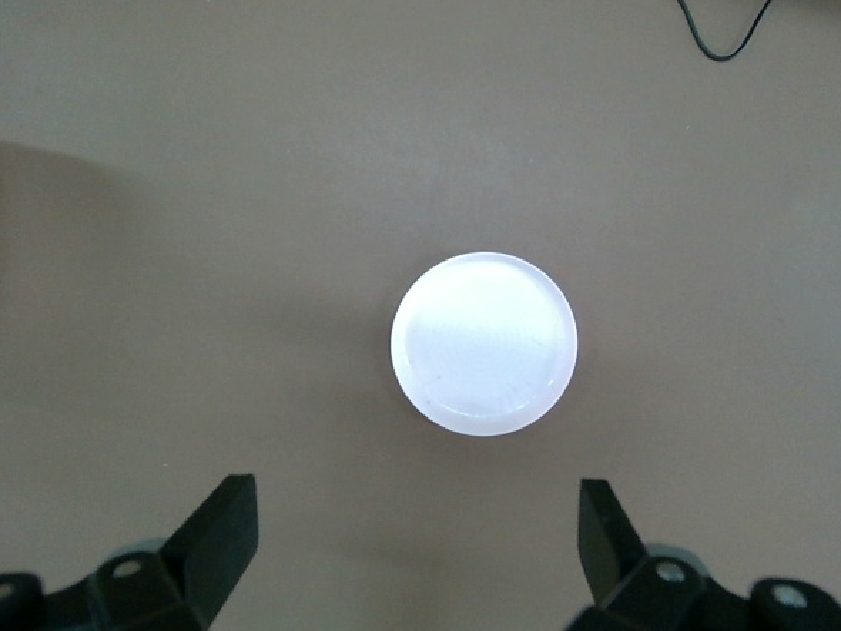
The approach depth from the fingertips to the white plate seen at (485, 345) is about 39.6 cm.
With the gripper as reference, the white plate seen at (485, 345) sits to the right.
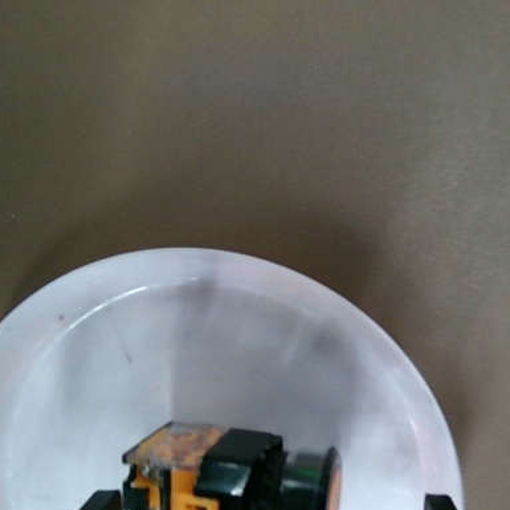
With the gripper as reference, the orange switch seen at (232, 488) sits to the left.
